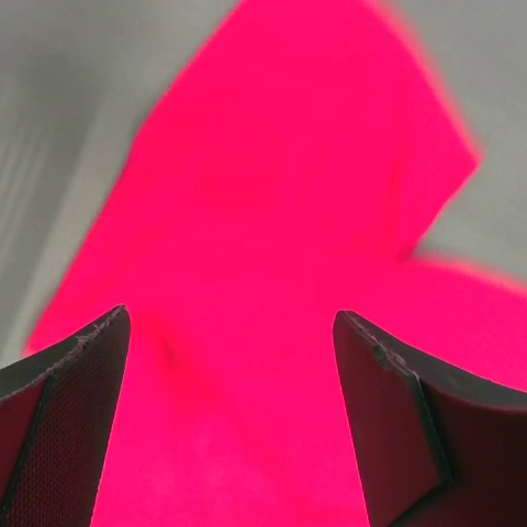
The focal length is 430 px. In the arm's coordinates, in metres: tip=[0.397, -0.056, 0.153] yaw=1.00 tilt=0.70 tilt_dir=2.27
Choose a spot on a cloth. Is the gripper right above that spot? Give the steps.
Cloth: at (266, 253)
Where the gripper would land: (186, 250)
Offset right in the image: about 0.053 m
Offset up in the image: about -0.004 m
Image right, in the arm's axes = (cos(yaw), sin(yaw)) = (cos(1.00), sin(1.00)) = (0.540, 0.841)
Image up, in the arm's axes = (-sin(yaw), cos(yaw)) = (-0.841, 0.540)
Move = offset right * image right + offset up * image up = 0.053 * (0.540, 0.841) + (-0.004) * (-0.841, 0.540) = (0.032, 0.042) m
New position = tip + move = (0.397, -0.056) + (0.032, 0.042) = (0.429, -0.014) m
Distance to move = sqrt(0.032^2 + 0.042^2) = 0.053 m
Lined up (within 0.02 m)? 0.053 >= 0.02, so no
